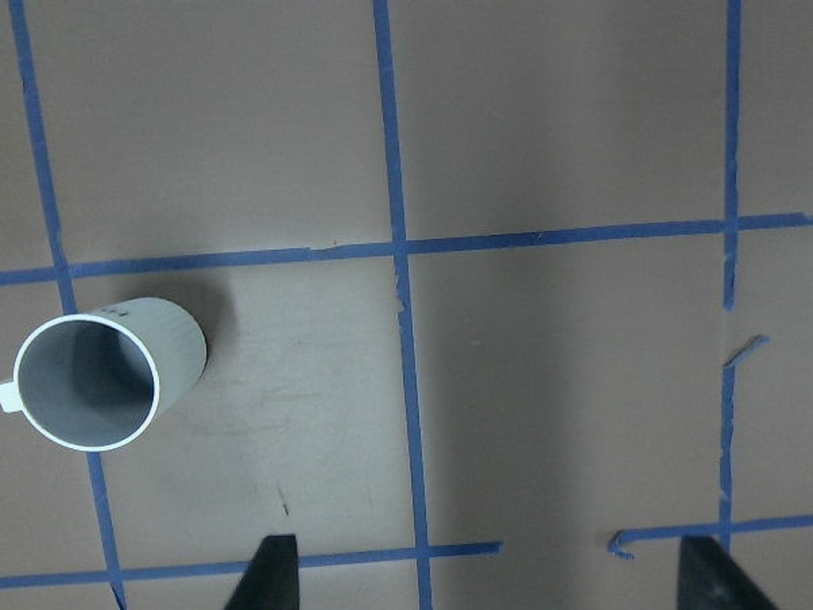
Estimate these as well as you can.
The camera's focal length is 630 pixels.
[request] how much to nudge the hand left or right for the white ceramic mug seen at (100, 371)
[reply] It's 0.246 m to the left.
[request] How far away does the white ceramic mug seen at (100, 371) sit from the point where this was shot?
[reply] Maybe 0.432 m.
